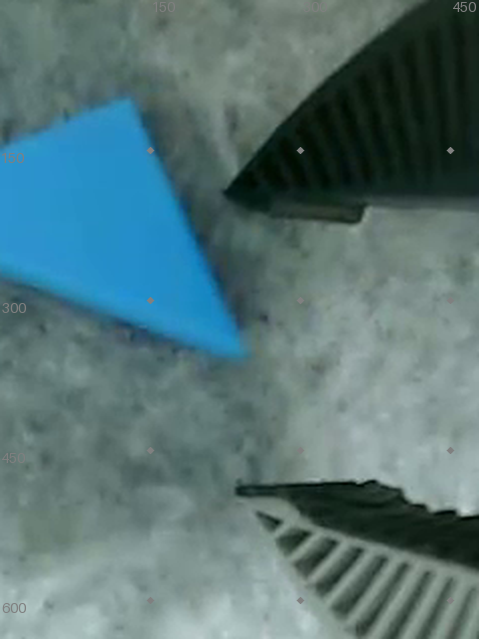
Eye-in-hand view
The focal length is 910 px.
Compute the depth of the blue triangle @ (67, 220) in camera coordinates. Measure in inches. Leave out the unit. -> 4.2
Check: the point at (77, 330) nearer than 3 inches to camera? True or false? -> False
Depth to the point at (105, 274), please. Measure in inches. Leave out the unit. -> 4.2
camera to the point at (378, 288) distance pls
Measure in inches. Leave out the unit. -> 5.2
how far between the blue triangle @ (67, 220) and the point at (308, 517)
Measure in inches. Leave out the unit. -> 1.8
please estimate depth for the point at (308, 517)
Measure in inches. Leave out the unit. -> 4.1
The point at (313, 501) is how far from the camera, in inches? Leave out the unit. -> 4.2
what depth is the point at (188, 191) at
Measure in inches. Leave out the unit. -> 4.8
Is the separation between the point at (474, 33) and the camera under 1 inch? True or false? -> False
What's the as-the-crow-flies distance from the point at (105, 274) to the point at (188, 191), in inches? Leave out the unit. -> 0.8
